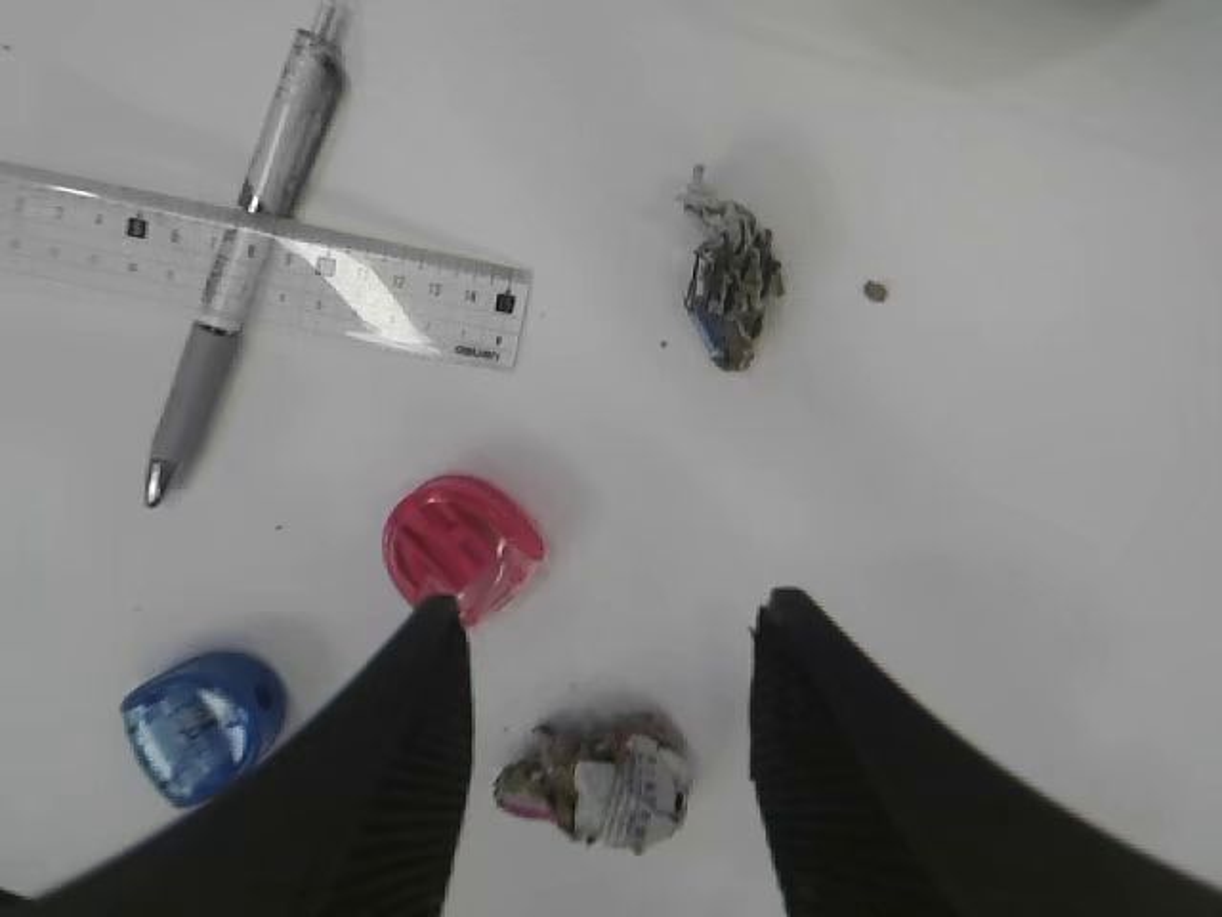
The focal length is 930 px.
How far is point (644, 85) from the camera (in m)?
0.26
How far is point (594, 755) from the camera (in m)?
0.26
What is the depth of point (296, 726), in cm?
28.3
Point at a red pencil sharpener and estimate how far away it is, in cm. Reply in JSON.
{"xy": [461, 539], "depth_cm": 25.8}
